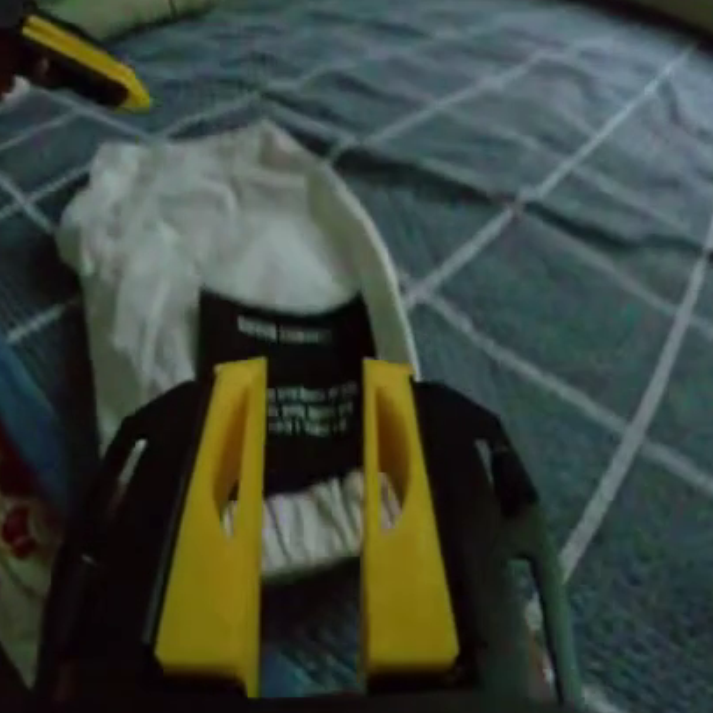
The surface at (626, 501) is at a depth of 33cm.
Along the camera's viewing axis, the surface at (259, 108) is 69cm out.
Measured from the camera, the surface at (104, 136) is 62cm away.
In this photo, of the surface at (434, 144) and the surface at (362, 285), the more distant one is the surface at (434, 144).
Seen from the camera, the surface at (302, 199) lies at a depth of 50cm.
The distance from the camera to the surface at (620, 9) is 160cm.
